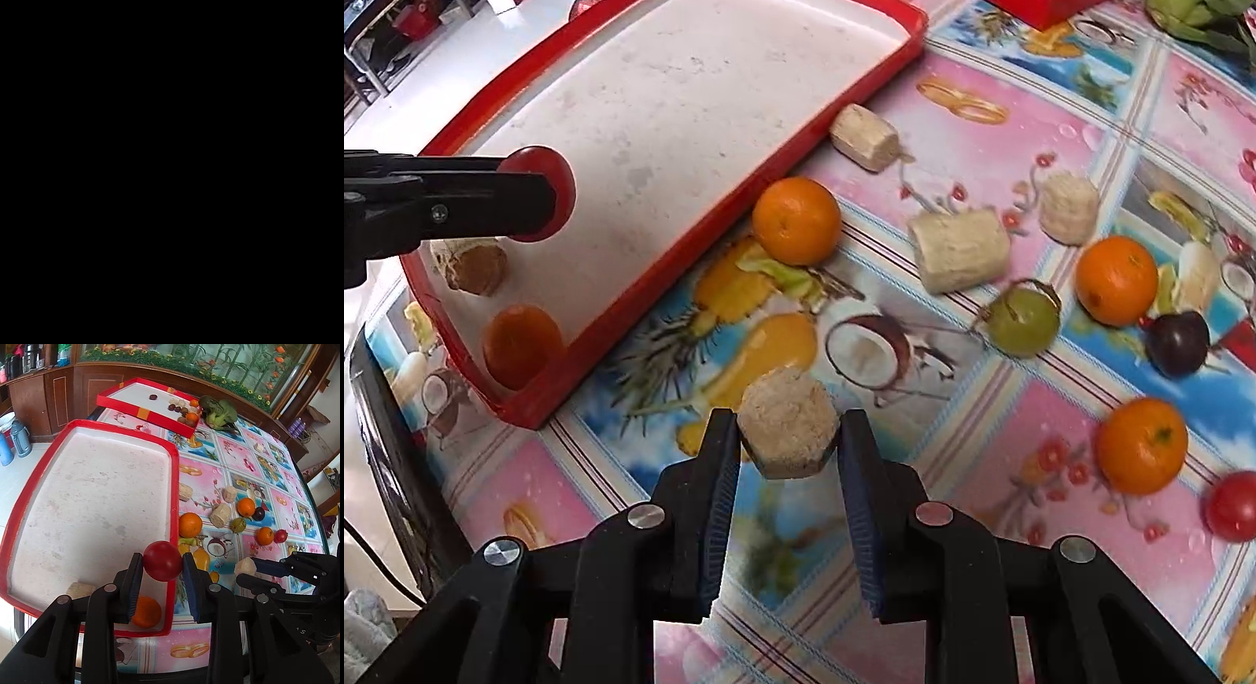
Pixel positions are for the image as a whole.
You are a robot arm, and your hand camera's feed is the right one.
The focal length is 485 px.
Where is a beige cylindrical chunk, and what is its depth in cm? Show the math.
Location: (788, 426)
Endpoints: (769, 371), (808, 476)
Apparent span = √((808 - 769)² + (476 - 371)²) = 112 px
True span ≈ 2.7 cm
Distance = focal length · true span / apparent span = 485 · 2.7 / 112 = 11.7 cm
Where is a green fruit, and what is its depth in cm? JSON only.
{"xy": [1023, 320], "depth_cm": 15.4}
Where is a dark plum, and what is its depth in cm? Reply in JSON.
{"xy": [1179, 344], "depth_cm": 14.0}
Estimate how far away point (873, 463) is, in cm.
9.3
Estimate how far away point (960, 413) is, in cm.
16.4
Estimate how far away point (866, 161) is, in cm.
21.0
